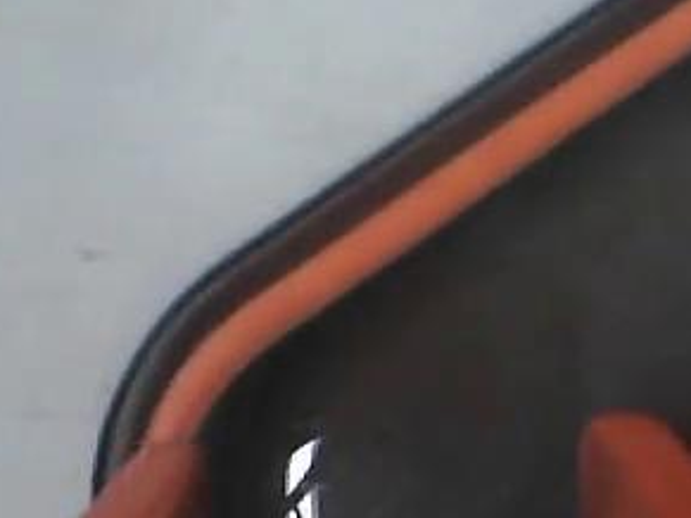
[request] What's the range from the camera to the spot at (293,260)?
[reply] about 16.3 cm
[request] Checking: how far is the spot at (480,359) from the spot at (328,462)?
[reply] about 2.7 cm
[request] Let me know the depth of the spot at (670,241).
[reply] about 17.2 cm
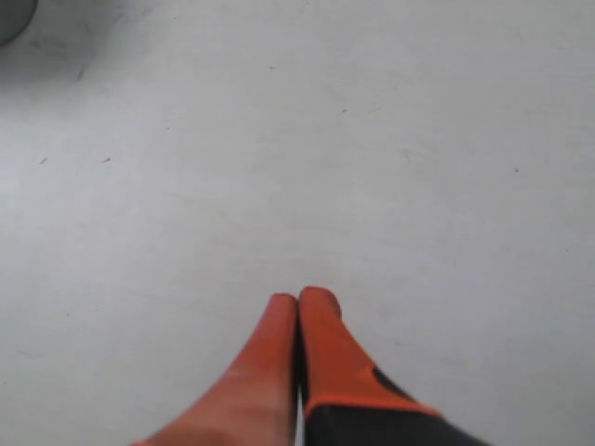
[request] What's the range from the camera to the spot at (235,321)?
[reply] about 23.8 cm
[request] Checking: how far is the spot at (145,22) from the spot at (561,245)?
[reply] about 26.5 cm
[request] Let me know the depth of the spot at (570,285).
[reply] about 22.1 cm
